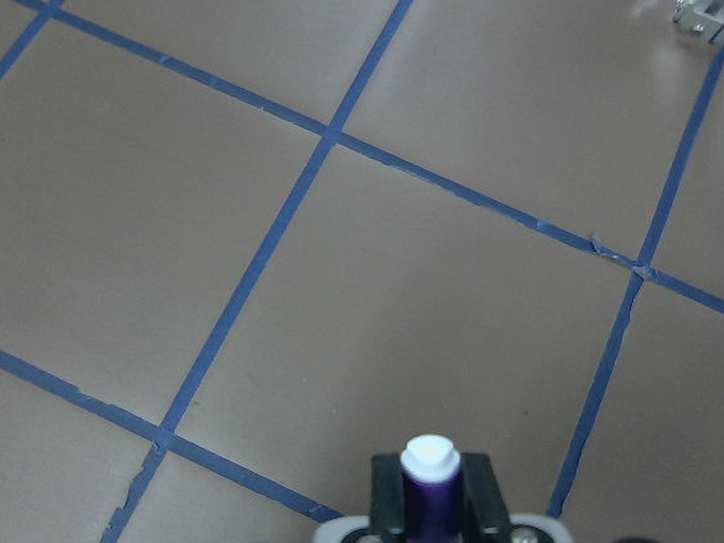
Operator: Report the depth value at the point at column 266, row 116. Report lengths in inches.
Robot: 17.4 in.
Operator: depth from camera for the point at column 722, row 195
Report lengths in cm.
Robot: 43.5 cm.
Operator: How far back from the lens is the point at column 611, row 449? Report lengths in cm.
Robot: 37.9 cm.
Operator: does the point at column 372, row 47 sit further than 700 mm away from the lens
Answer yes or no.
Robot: No.
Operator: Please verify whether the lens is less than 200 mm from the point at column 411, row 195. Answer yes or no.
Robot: No.
